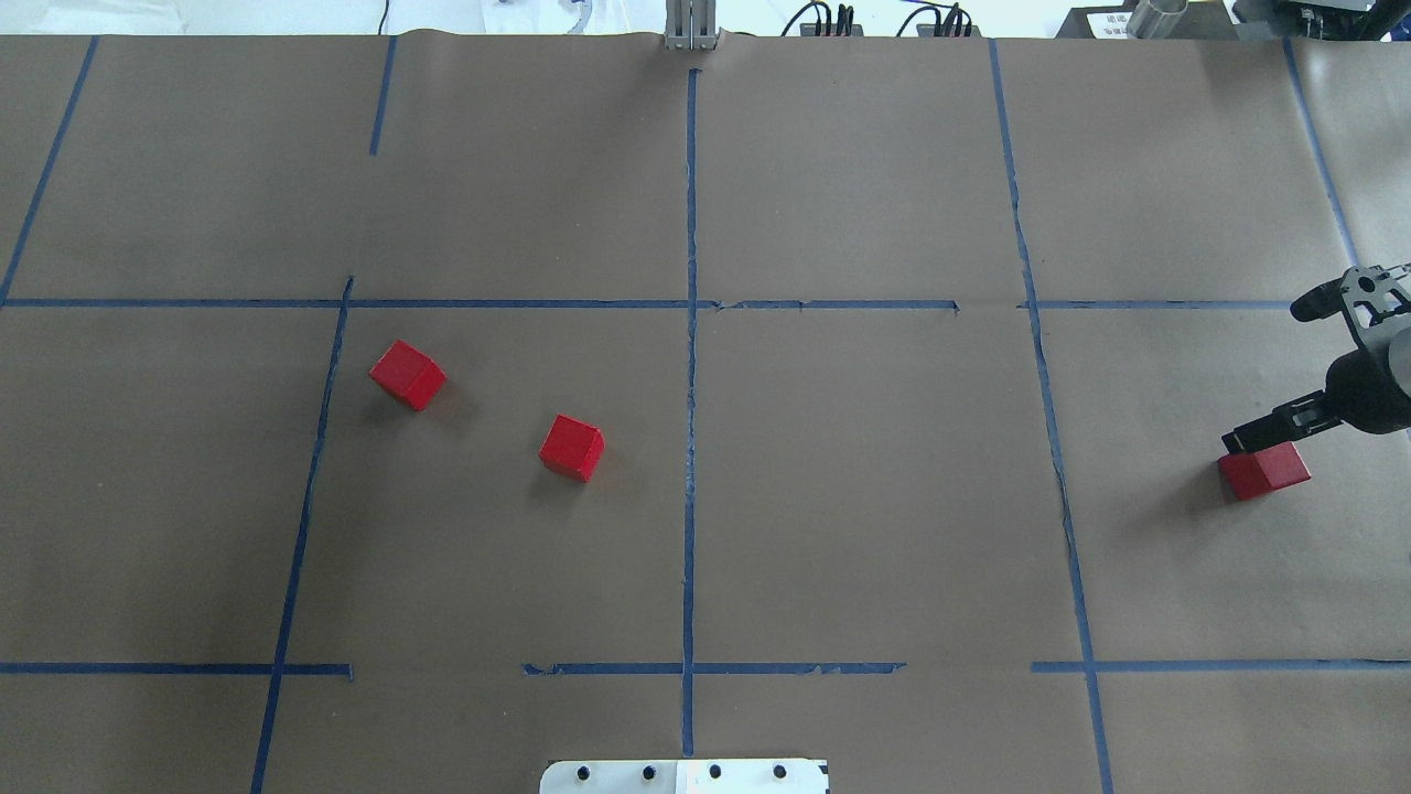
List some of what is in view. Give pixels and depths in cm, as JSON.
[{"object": "aluminium frame post", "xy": [690, 25], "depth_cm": 99.1}]
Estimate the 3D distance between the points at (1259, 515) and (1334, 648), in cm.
14.0
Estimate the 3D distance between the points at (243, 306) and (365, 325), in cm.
14.9
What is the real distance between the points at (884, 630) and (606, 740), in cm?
29.1
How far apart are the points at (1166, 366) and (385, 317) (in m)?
0.894
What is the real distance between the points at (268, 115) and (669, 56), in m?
0.521
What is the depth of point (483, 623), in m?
0.768
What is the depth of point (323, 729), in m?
0.734
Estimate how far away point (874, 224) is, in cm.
93.9
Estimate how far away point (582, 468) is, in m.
0.806
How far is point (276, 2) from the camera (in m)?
1.204
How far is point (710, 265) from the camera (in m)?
0.922
